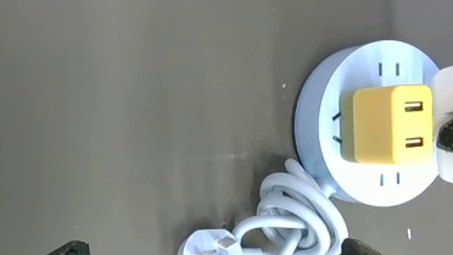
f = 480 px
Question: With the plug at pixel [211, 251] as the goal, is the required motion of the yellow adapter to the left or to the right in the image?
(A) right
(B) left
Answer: B

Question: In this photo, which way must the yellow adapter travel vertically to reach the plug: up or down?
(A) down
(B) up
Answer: A

